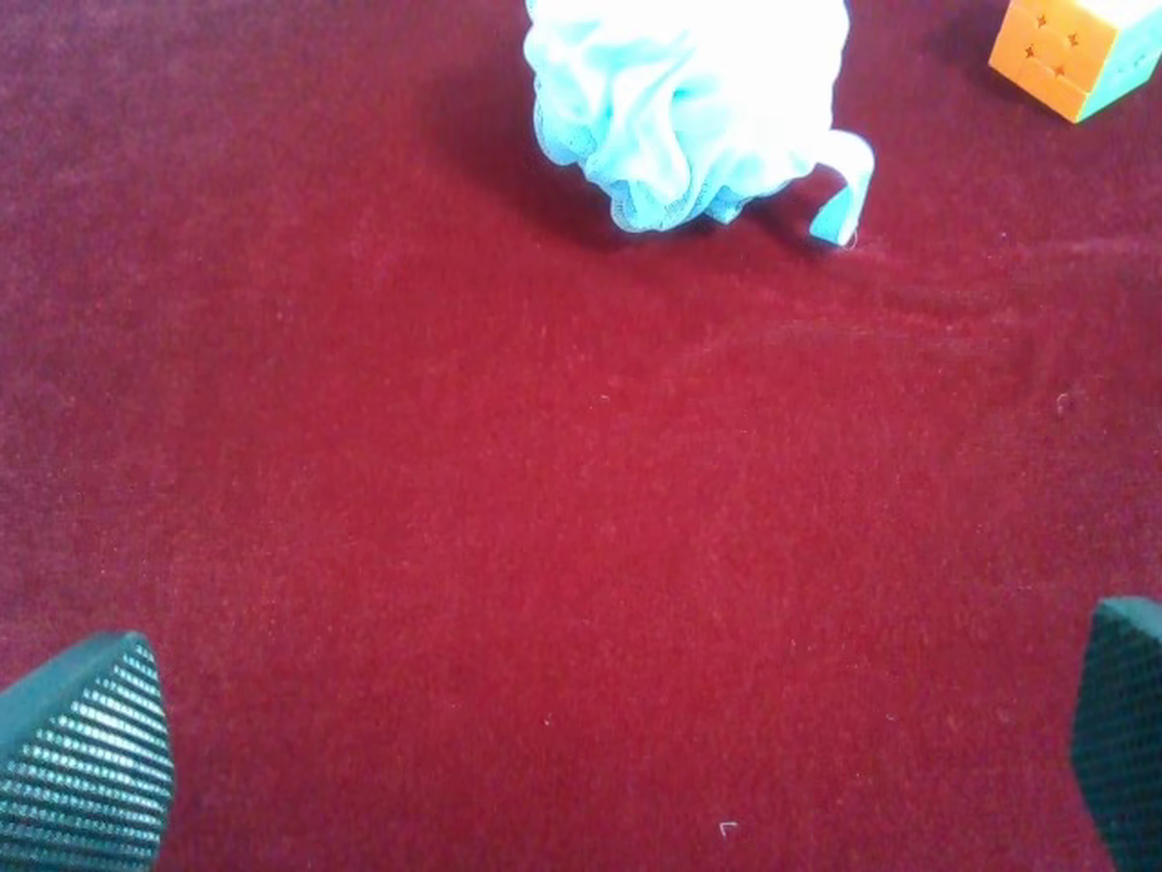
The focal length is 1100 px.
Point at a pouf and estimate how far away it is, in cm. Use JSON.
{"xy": [689, 100], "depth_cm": 44.7}
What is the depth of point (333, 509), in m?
0.41
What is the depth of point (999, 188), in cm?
51.9
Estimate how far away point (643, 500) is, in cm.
42.0
